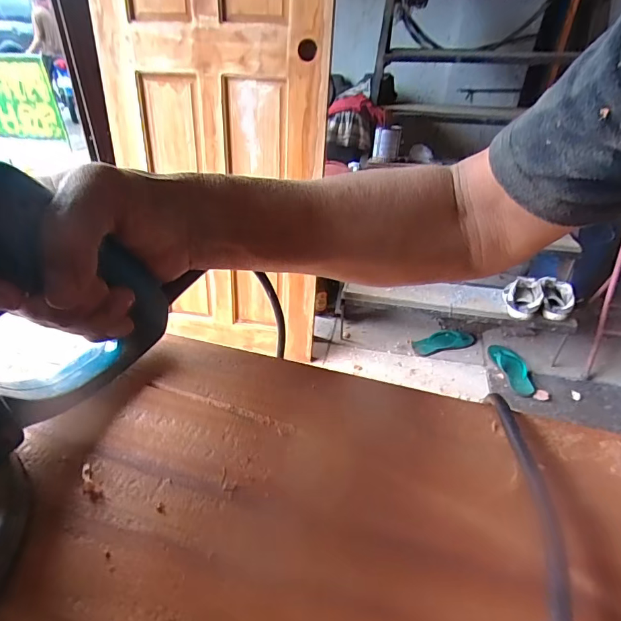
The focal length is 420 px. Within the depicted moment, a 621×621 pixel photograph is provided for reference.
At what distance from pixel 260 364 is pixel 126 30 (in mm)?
1235

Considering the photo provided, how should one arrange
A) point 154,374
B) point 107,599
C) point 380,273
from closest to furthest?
point 107,599 → point 154,374 → point 380,273

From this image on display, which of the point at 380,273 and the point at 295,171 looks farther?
the point at 295,171

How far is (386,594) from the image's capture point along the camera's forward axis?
0.17m

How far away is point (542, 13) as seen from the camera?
216.2cm

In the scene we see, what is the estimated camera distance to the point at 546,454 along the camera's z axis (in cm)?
23.2

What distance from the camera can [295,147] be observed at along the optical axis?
4.247 feet

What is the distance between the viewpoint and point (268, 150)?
1.29 metres

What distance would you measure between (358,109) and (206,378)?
1.78m

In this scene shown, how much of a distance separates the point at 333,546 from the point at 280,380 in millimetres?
109

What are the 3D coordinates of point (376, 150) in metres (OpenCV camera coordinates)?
(0.271, -0.657, 1.795)

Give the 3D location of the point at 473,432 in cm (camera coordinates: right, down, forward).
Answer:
(9.4, 7.1, 24.3)

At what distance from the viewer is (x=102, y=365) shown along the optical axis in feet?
0.83

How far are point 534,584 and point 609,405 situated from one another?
1579 millimetres

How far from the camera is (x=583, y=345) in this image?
165.6cm

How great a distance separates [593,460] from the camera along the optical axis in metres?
0.23

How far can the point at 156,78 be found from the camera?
1221 millimetres

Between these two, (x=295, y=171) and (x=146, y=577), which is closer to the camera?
(x=146, y=577)

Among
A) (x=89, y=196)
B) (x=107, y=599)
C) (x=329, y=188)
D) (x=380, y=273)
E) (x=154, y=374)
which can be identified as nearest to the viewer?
(x=107, y=599)

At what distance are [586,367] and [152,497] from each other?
1760 mm

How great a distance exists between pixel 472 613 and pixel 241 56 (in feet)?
4.33

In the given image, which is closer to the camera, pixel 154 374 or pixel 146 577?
pixel 146 577

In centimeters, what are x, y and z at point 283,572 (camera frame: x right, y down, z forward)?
(-1.2, 11.5, 17.8)
